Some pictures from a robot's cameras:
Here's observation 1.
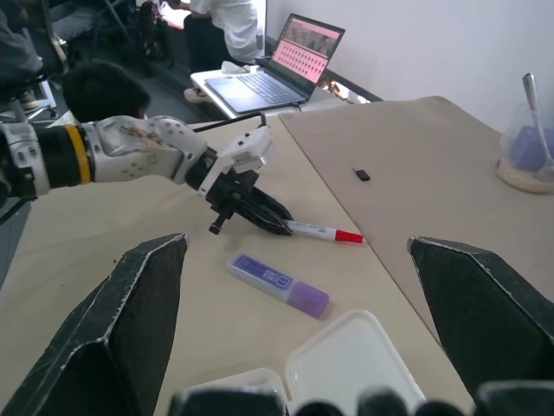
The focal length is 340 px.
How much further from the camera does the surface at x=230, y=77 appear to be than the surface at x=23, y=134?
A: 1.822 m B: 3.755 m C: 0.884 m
C
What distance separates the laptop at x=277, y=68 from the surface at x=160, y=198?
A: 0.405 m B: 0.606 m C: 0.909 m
C
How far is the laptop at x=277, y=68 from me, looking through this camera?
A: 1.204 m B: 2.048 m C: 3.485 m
A
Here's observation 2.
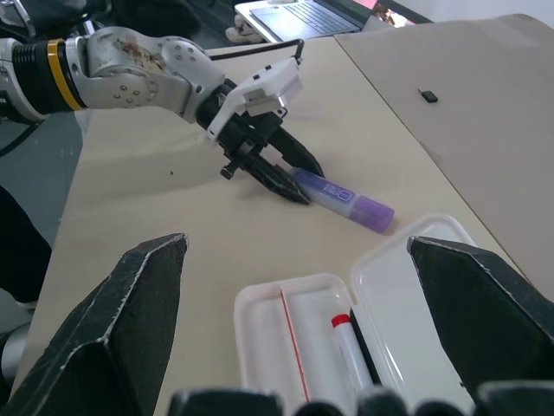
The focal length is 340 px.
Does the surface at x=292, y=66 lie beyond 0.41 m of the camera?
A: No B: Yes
A
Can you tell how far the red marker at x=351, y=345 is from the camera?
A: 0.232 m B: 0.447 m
A
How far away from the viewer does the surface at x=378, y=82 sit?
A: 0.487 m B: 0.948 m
A
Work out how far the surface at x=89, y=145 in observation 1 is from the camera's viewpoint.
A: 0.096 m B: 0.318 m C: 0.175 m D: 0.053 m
B
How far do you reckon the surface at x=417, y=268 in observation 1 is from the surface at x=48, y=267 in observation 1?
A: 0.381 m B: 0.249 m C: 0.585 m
A
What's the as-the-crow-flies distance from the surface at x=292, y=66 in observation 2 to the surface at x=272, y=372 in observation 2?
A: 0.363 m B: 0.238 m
B
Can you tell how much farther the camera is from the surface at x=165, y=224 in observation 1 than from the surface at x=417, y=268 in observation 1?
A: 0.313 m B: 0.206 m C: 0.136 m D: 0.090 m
A
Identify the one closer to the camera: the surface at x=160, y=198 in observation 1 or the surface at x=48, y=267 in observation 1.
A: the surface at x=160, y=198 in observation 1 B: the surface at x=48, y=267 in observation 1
B
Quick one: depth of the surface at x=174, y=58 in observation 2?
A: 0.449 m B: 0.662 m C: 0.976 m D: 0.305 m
D
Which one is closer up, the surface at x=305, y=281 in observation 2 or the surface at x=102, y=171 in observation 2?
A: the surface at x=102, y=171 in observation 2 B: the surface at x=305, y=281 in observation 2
B
